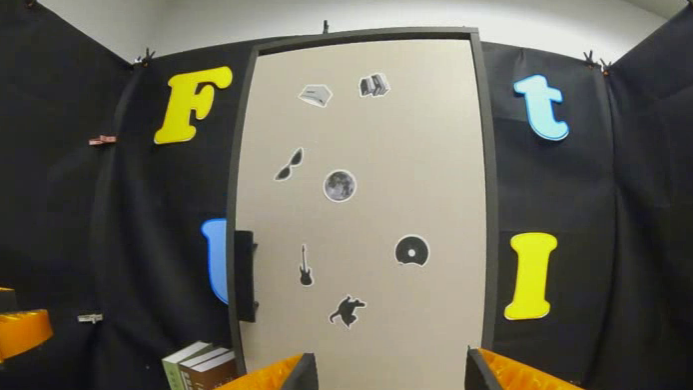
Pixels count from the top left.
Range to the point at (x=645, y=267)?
554 mm
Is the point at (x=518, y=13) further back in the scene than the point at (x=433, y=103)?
yes
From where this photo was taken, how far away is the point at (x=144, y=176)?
950 mm
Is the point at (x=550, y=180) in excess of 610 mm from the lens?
yes
